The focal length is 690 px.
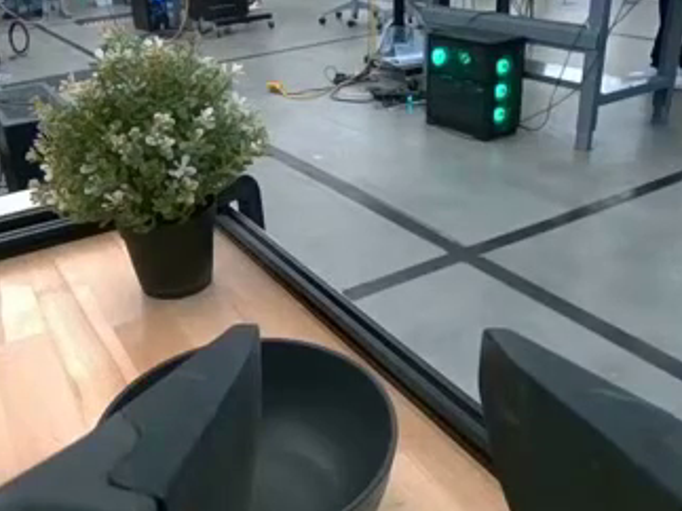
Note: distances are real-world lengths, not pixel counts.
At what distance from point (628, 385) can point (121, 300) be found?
1.657 m

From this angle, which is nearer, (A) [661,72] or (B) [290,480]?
(B) [290,480]

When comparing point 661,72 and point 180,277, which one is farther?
point 661,72

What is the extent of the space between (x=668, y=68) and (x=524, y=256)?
2.132m

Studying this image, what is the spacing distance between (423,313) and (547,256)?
2.046 ft

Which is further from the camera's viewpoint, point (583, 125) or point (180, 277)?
point (583, 125)

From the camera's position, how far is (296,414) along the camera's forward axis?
0.396 metres

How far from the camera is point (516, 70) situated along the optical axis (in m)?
3.851

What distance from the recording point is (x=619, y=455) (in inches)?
2.71

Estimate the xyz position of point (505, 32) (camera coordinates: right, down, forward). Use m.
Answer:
(0.911, -1.246, 3.859)

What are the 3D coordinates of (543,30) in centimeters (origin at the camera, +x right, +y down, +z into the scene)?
(106.7, -119.4, 367.5)

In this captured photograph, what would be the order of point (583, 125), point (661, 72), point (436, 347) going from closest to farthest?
point (436, 347) < point (583, 125) < point (661, 72)

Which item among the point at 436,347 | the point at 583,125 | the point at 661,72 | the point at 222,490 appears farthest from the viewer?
the point at 661,72

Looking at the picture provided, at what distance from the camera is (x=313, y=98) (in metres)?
4.668

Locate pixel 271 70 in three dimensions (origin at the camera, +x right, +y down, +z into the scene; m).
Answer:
(-0.540, -1.403, 5.146)

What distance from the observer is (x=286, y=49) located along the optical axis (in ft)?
18.077

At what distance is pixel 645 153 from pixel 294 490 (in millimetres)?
3584

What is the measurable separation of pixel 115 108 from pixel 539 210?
2.652 meters

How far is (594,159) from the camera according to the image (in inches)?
136.66

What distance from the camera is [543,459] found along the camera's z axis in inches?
3.34

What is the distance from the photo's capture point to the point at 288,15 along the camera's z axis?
6.064 metres

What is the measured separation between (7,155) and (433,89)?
8.588ft

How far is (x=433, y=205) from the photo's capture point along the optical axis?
3.040 m
